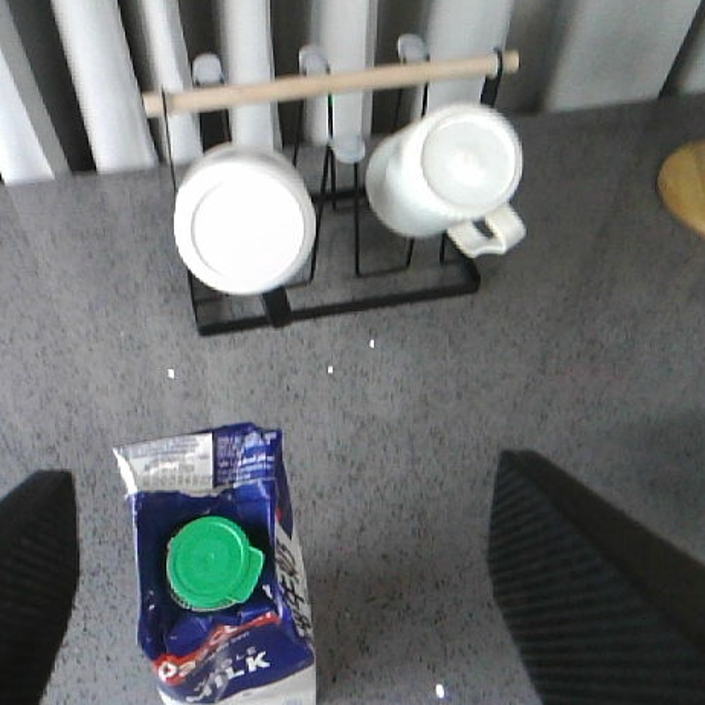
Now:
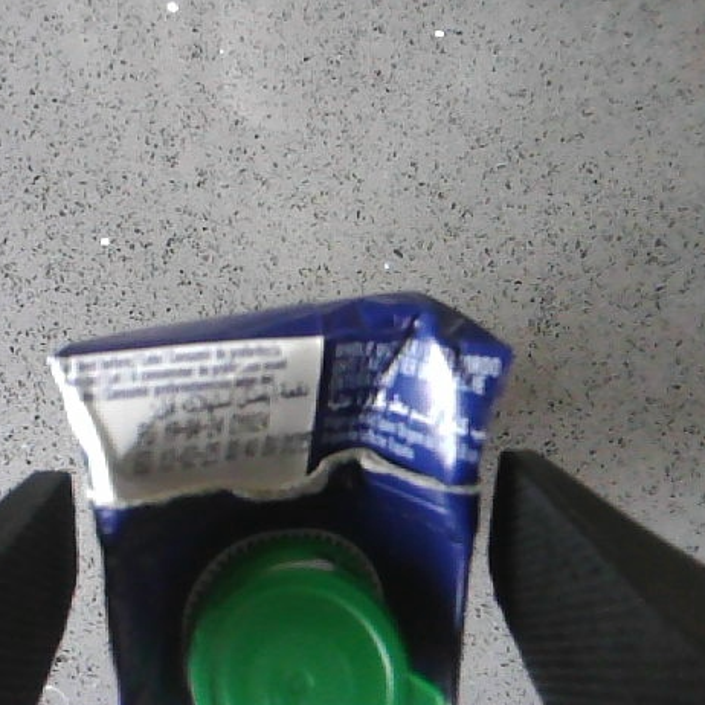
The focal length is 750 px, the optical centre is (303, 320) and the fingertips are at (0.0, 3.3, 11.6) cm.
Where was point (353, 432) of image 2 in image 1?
[230, 477]
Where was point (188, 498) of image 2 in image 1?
[162, 492]
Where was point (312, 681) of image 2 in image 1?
[212, 557]
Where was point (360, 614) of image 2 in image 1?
[230, 529]
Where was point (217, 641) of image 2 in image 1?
[176, 547]
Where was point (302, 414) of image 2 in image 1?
[207, 466]
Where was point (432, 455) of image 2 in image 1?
[256, 471]
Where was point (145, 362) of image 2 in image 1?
[146, 445]
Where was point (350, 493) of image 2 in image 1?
[230, 501]
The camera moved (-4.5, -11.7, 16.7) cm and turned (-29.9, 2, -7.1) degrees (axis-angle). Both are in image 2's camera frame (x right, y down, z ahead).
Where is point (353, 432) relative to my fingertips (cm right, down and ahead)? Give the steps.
In image 1: (230, 477)
Lens distortion: small
Without the rotation = (230, 477) rotated by (29.9, -2, 7.1) degrees = (206, 63)
Disparity in y = 63 - 432 = -369 px
Pixels from centre = 63 - 320 = -257 px
Depth = (focal length * move down - pixels from centre * move ahead) / disparity = (750 * (-11.7) - (-257) * 16.7) / (-369) = (-8775 - (-4291.9)) / (-369) = -4483.1 / (-369) = 12.1 cm
Right of the camera = (x - centre x) * depth / focal length = (353 - 303) * 12.1 / 750 = 0.8 cm
Down from the camera = (y - centre y) * depth / focal length = (432 - 320) * 12.1 / 750 = 1.8 cm
Offset = (right, down, depth) - fingertips = (0.8, 1.8, 12.1) - (0.0, 3.3, 11.6) = (0.8, -1.5, 0.5) cm
Between the fingers? maybe
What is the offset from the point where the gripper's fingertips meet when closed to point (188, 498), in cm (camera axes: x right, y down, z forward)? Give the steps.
In image 1: (162, 492)
Lens distortion: small
Without the rotation = (162, 492) rotated by (29.9, -2, 7.1) degrees = (135, 70)
Disparity in y = 70 - 498 = -428 px
Pixels from centre = 70 - 320 = -250 px
Depth = (focal length * move down - pixels from centre * move ahead) / disparity = (750 * (-11.7) - (-250) * 16.7) / (-428) = (-8775 - (-4175)) / (-428) = -4600 / (-428) = 10.7 cm
Right of the camera = (x - centre x) * depth / focal length = (188 - 303) * 10.7 / 750 = -1.6 cm
Down from the camera = (y - centre y) * depth / focal length = (498 - 320) * 10.7 / 750 = 2.5 cm
Offset = (right, down, depth) - fingertips = (-1.6, 2.5, 10.7) - (0.0, 3.3, 11.6) = (-1.6, -0.8, -0.9) cm
Between the fingers? yes
